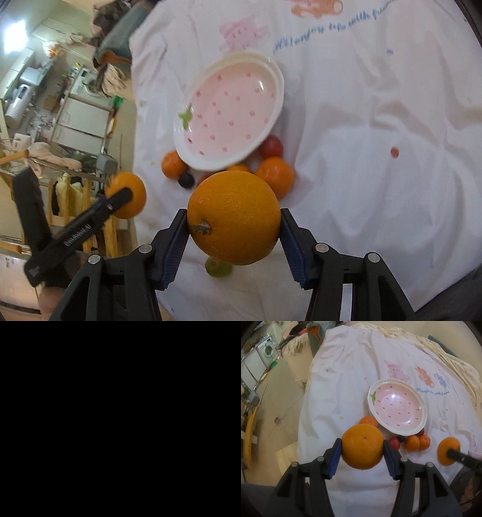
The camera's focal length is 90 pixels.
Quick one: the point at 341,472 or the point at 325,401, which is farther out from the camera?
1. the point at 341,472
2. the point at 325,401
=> 2
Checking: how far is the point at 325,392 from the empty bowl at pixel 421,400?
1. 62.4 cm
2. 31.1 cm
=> 2
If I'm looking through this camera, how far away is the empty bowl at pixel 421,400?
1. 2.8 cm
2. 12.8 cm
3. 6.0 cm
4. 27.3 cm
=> 4
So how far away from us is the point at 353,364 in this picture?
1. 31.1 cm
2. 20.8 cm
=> 1
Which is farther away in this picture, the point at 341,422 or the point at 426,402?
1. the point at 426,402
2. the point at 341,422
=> 1
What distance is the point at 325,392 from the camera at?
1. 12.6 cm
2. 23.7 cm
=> 2
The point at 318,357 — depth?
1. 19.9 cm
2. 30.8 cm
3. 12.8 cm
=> 2
